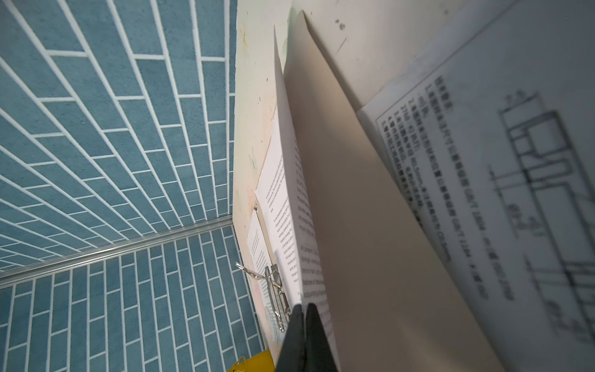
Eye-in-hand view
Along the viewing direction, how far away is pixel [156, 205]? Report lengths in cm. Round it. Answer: It's 60 cm away.
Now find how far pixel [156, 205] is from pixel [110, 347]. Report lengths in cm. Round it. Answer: Approximately 41 cm.
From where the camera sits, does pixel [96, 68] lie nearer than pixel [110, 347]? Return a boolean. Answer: True
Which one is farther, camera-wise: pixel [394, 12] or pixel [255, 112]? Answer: It would be pixel [255, 112].
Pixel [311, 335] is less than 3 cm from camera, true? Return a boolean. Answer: False
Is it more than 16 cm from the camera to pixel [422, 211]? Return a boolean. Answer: False
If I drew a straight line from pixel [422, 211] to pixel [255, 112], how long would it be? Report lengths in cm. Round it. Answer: It comes to 23 cm.
